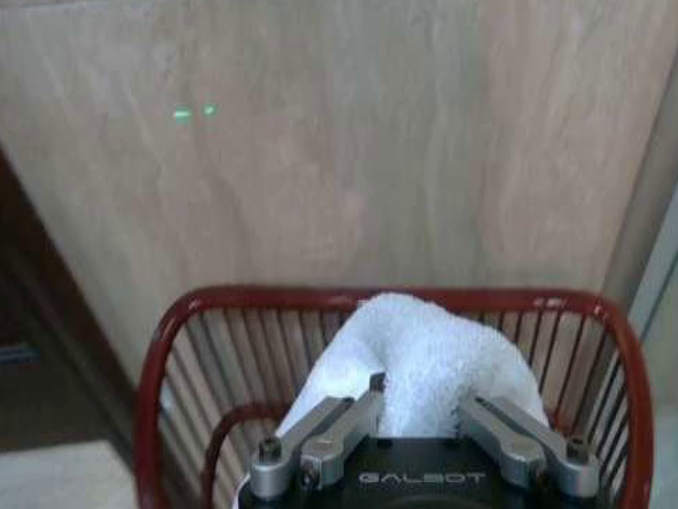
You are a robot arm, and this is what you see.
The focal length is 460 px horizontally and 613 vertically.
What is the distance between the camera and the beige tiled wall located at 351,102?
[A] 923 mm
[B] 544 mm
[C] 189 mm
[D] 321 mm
D
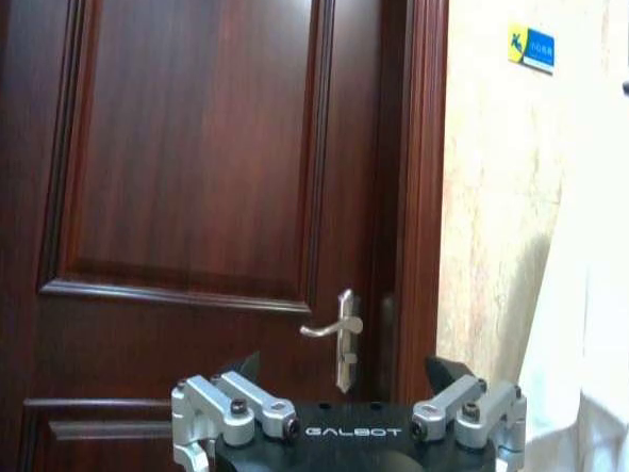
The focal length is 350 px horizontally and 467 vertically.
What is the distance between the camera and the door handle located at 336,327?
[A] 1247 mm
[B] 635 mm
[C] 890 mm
B
